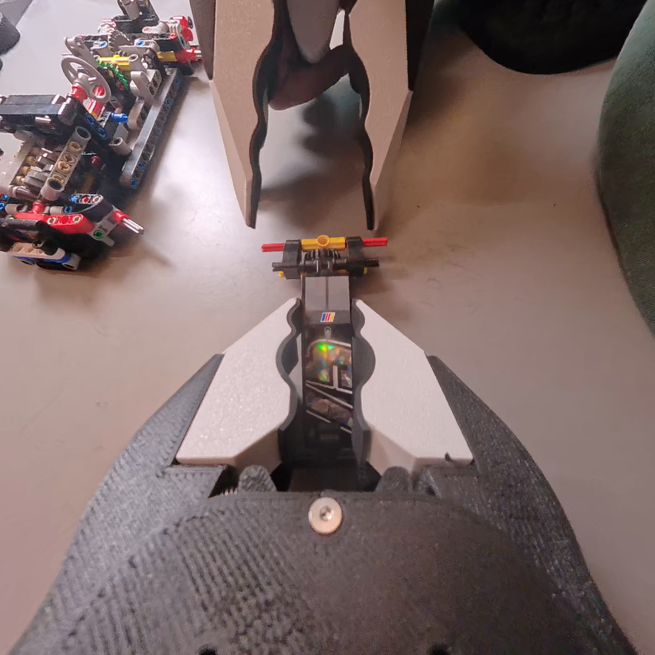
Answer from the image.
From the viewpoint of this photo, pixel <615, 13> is 7 inches away.
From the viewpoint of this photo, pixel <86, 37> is 9 inches away.
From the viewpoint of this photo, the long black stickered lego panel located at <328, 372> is 5 inches away.
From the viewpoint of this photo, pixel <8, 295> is 7 inches away.
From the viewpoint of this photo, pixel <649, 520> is 5 inches away.
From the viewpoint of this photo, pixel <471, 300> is 6 inches away.
